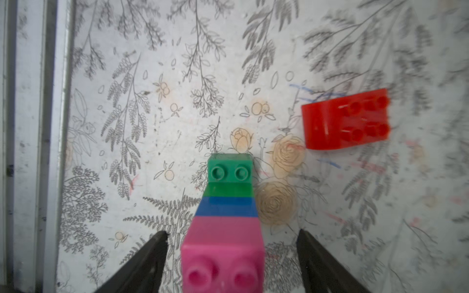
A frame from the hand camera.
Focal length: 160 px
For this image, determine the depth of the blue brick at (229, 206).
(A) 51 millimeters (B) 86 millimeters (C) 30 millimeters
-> B
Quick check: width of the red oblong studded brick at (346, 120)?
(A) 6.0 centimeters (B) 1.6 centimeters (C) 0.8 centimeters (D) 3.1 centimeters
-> D
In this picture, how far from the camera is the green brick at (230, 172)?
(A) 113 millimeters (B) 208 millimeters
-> A
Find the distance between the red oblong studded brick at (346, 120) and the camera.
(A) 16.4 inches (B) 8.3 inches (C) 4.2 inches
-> C
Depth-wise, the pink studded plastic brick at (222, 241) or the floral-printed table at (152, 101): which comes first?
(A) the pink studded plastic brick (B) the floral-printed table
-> A
